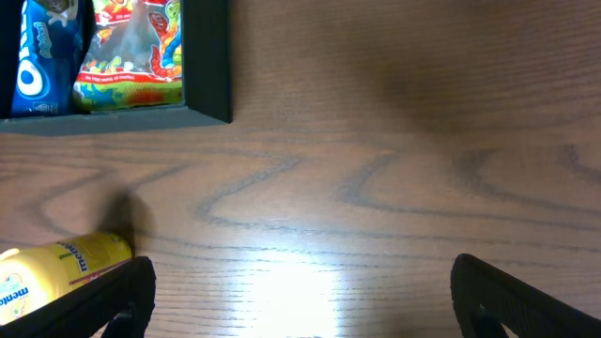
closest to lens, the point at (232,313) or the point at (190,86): the point at (190,86)
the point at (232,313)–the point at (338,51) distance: 25.8 cm
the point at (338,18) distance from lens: 26.9 cm
